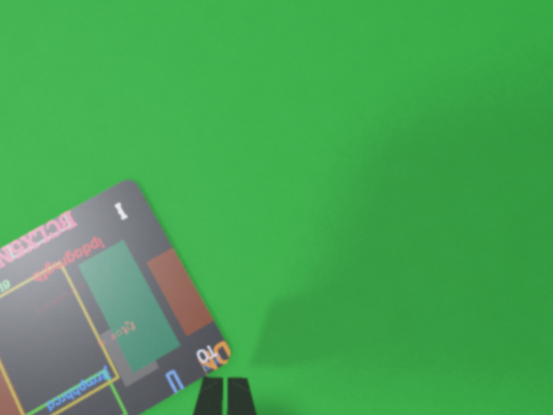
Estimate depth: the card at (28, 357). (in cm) about 14.9 cm
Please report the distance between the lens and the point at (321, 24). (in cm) about 17.6 cm
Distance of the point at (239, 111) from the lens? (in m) about 0.169 m
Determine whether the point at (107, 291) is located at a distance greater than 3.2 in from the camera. yep
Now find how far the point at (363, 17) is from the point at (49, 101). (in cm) about 9.0 cm
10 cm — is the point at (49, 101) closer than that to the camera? nope
